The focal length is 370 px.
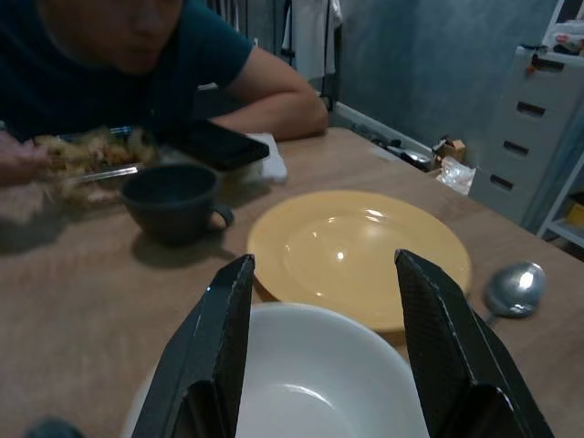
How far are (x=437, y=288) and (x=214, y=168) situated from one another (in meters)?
0.372

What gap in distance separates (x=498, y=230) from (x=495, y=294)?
121 mm

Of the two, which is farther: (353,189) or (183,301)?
(353,189)

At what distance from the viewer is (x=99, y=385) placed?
0.245 m

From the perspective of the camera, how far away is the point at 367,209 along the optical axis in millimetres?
422

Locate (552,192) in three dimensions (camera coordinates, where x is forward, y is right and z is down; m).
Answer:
(1.356, 0.935, -0.097)

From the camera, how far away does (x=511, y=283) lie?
1.084ft

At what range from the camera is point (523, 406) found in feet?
0.202

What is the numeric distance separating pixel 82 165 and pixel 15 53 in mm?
206

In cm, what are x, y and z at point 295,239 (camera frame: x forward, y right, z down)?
(37.6, 0.0, 2.0)

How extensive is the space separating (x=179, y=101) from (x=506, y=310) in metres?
0.538

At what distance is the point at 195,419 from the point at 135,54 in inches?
20.56

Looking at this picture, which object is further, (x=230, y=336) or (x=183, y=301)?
(x=183, y=301)

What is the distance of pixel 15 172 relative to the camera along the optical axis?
14.23 inches

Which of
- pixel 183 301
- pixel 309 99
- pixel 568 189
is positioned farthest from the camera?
pixel 568 189

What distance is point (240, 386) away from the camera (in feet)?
0.276

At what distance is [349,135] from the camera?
2.207ft

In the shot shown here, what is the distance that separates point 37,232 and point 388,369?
0.373 m

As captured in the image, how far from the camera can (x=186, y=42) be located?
0.562m

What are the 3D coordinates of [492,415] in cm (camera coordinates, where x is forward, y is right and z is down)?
(6.5, 3.4, 3.4)

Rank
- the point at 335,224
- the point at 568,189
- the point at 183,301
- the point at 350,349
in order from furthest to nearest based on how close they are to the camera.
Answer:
1. the point at 568,189
2. the point at 335,224
3. the point at 183,301
4. the point at 350,349

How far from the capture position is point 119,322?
29.1 centimetres

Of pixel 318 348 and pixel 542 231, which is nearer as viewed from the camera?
pixel 318 348
